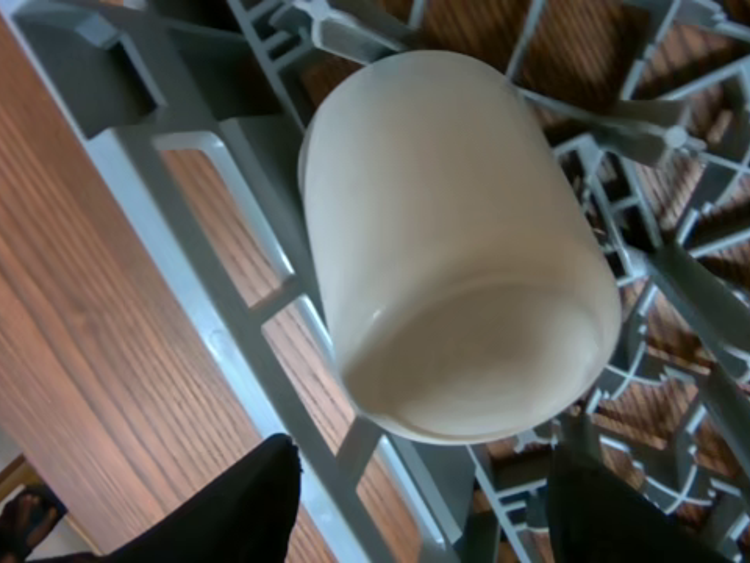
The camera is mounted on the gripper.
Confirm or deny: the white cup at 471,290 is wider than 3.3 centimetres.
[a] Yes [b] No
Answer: a
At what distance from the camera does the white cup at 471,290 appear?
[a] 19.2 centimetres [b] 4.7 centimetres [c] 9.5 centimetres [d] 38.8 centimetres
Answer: c
